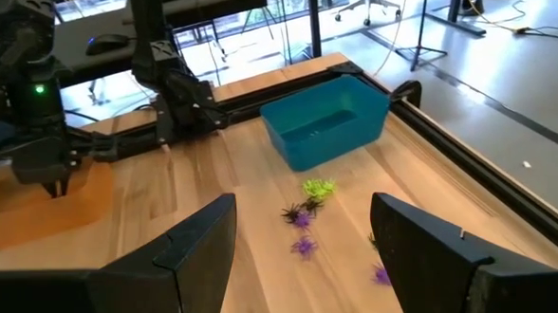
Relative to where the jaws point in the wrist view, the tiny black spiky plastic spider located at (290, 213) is 17.2 centimetres down.
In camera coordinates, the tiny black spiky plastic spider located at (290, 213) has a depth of 42.4 centimetres.
